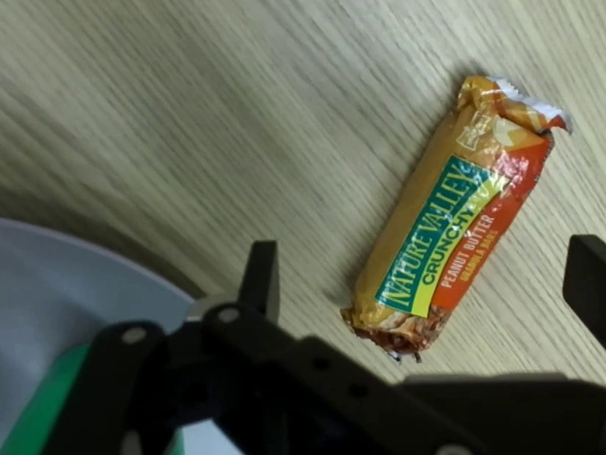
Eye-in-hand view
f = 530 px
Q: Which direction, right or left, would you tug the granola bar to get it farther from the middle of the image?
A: right
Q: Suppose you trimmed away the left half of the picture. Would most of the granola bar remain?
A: yes
